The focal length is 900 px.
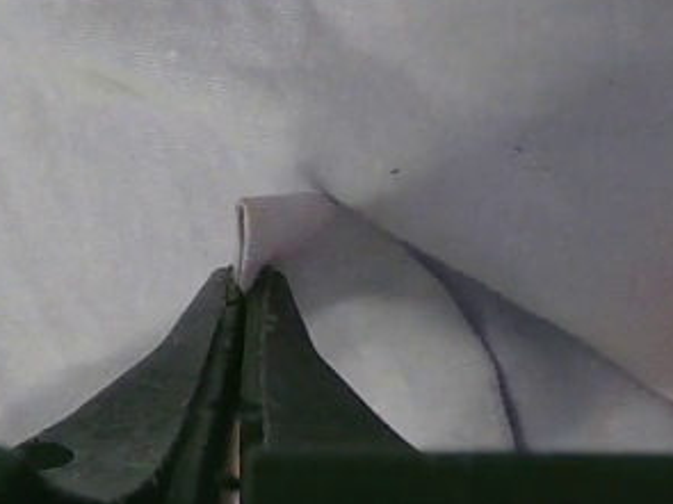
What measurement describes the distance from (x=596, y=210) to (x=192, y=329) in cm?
6.9

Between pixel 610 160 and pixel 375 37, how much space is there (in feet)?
0.14

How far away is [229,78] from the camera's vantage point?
0.16 m

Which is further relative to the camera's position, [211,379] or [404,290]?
[404,290]

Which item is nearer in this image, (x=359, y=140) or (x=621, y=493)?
(x=621, y=493)

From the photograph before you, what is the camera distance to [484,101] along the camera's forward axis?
0.15 metres

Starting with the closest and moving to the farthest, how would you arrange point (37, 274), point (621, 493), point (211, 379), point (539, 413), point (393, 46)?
point (621, 493) → point (211, 379) → point (393, 46) → point (539, 413) → point (37, 274)

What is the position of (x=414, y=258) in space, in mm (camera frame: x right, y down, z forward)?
(14, 1, 167)

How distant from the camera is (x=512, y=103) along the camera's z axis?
14.6 centimetres

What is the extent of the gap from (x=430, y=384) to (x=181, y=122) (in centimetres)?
6.9

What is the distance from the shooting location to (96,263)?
18.9 centimetres

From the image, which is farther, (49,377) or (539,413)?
(49,377)

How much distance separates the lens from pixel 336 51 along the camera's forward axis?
0.501 ft

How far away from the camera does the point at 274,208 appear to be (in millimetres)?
167

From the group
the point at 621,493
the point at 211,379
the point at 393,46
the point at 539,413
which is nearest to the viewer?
the point at 621,493

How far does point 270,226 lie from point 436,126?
0.04 meters

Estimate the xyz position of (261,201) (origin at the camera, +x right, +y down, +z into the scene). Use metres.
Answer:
(-0.014, -0.010, 0.167)

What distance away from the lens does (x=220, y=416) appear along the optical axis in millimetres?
92

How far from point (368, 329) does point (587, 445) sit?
0.04 meters

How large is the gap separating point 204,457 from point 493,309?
0.10 meters

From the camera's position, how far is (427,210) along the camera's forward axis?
16.0 centimetres

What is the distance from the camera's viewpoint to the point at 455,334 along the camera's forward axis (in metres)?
0.17

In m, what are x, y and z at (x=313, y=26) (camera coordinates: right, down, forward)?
(-0.004, -0.039, 0.152)
